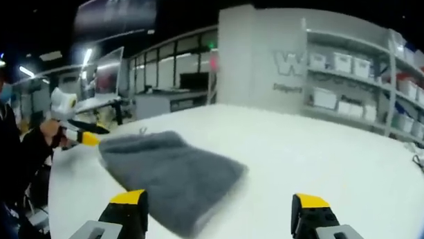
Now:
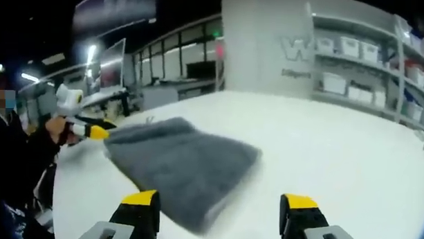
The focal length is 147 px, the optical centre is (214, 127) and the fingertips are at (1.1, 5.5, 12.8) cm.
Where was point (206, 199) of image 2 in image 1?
[195, 209]
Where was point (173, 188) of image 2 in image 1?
[165, 198]
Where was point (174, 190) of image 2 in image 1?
[165, 200]
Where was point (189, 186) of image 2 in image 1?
[179, 196]
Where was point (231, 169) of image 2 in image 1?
[218, 183]
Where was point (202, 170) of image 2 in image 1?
[192, 183]
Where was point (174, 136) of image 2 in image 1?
[166, 150]
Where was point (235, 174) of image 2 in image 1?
[222, 187]
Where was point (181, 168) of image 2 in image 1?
[172, 180]
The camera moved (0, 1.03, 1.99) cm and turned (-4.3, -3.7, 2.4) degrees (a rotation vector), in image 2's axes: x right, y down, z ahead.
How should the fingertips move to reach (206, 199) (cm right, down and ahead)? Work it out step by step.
Same point in image 1: (195, 209)
Lens distortion: too large to triangulate
Depth ≈ 16.0 cm
Right of the camera ≈ -0.9 cm
Down from the camera ≈ 8.6 cm
From the fingertips = (right, down, depth) − fingertips = (-0.9, 8.6, 16.0) − (1.1, 5.5, 12.8) = (-2.0, 3.1, 3.2) cm
Between the fingers? no
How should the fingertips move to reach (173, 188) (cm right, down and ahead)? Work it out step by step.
Same point in image 1: (165, 198)
Lens distortion: too large to triangulate
Depth ≈ 17.8 cm
Right of the camera ≈ -5.4 cm
Down from the camera ≈ 8.1 cm
From the fingertips = (right, down, depth) − fingertips = (-5.4, 8.1, 17.8) − (1.1, 5.5, 12.8) = (-6.5, 2.6, 5.0) cm
Between the fingers? no
